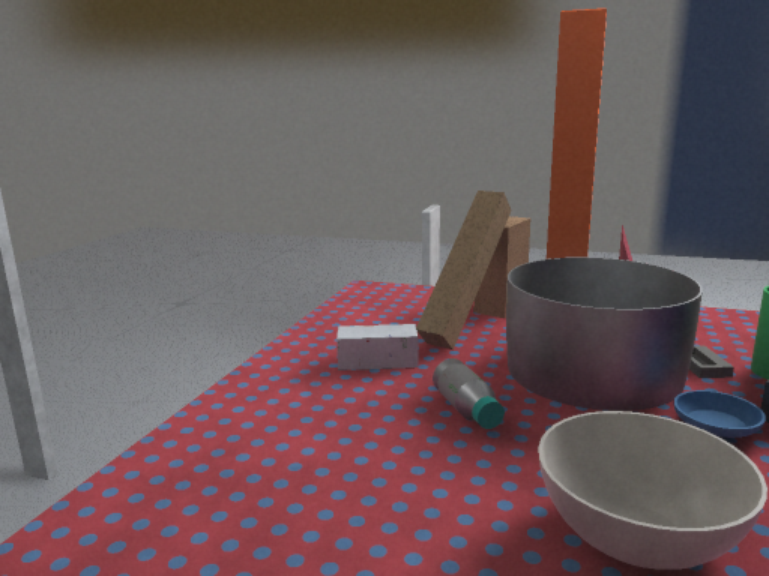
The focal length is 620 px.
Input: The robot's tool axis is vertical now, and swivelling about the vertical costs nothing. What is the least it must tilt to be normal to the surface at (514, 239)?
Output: 90 degrees.
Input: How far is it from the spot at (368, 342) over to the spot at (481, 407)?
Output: 201 mm.
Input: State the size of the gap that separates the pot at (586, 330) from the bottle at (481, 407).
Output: 63 mm.
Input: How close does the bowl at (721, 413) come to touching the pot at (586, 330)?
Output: 16 mm.
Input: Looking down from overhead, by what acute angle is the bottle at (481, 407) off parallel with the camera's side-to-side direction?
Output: 71 degrees.
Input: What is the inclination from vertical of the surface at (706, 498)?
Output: 39 degrees.
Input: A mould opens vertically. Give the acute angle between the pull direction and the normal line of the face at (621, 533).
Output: 77 degrees.
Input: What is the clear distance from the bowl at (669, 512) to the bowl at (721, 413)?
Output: 100 mm.
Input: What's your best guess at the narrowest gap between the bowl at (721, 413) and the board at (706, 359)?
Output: 79 mm.
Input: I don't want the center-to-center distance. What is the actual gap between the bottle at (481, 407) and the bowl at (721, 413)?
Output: 176 mm.
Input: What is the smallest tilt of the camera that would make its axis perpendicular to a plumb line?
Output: 17 degrees.
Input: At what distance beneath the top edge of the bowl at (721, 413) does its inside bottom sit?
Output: 16 mm.
